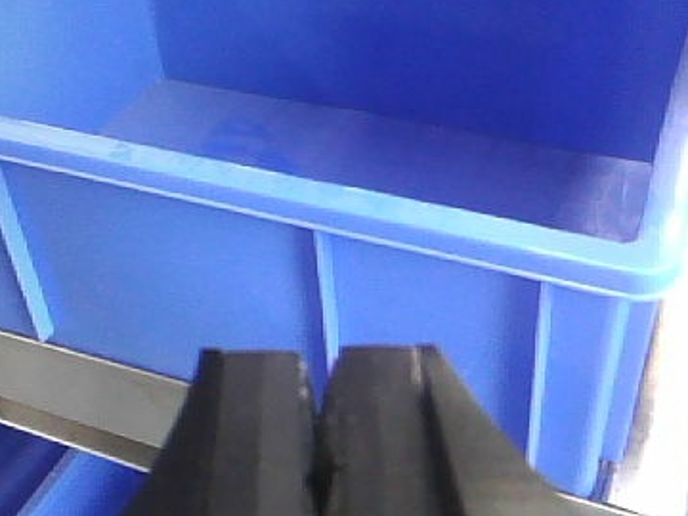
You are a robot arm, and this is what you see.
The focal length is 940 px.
**Question:** Is pixel 197,450 further away from the camera than pixel 473,104? (Y/N)
**Answer:** N.

**Question:** Need depth of pixel 604,350 from the camera. Report lengths in inches.
**Answer:** 15.5 inches.

**Question:** Range to pixel 142,134, in inches?
**Answer:** 29.4 inches.

**Question:** In three-dimensional space, how far apart are pixel 197,450 and pixel 436,211, in inches?
**Answer:** 12.2 inches.

**Question:** Camera distance of pixel 4,220, in inches?
**Answer:** 19.5 inches.

**Question:** depth of pixel 436,211
Report lengths in inches.
**Answer:** 15.7 inches.

**Question:** Find the real distance, not the image one, between pixel 142,134 and pixel 4,220. Report lengths in inches.
**Answer:** 10.3 inches.

**Question:** What is the Euclidean distance between pixel 473,104 and pixel 604,350, in inches?
**Answer:** 13.5 inches.

